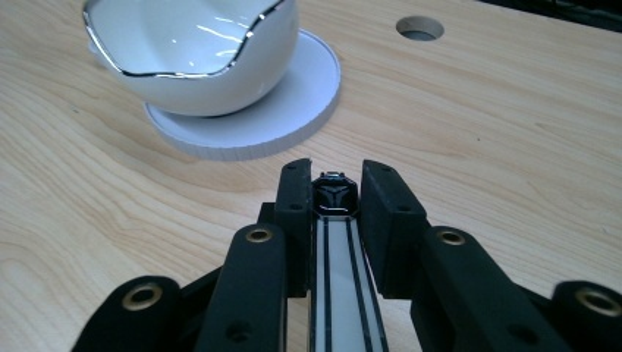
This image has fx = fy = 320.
camera to the spot at pixel column 415, row 30 distance pls
[A] 354 millimetres
[B] 693 millimetres
A
what is distance between the spot at pixel column 415, row 30 and the spot at pixel column 407, row 110
[A] 148 millimetres
[B] 607 millimetres
[C] 299 millimetres
A
Find the distance between the spot at pixel column 520, row 194 and the camera.
[A] 122 millimetres
[B] 70 millimetres
[C] 40 millimetres
[D] 213 millimetres
D
From where this photo was taken, how far away is the spot at pixel column 38, row 213?
[A] 111 millimetres
[B] 217 millimetres
B
Q: distance between the spot at pixel column 520, row 194 and the spot at pixel column 38, row 213?
[A] 578 millimetres
[B] 186 millimetres
[C] 327 millimetres
C
is the camera less than 91 millimetres away from the spot at pixel column 16, row 222
[A] Yes
[B] No
B
Could you estimate how far the spot at pixel column 263, row 148 is from the camera?
[A] 108 millimetres
[B] 231 millimetres
[C] 50 millimetres
[D] 497 millimetres
B
